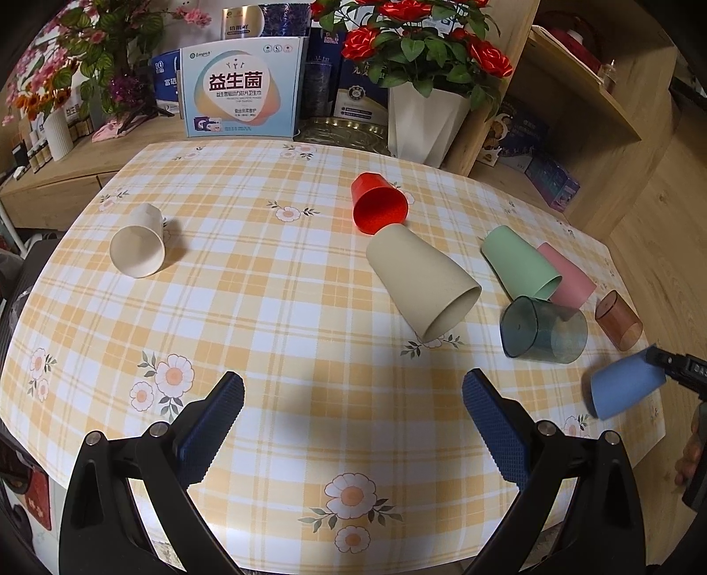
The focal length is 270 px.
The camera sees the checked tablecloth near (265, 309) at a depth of 24.1 cm.
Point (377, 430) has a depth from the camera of 19.7 cm.
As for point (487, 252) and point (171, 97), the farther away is point (171, 97).
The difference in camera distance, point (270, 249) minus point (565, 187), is -25.1 cm.
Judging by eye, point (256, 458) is 16.6 cm from the camera.
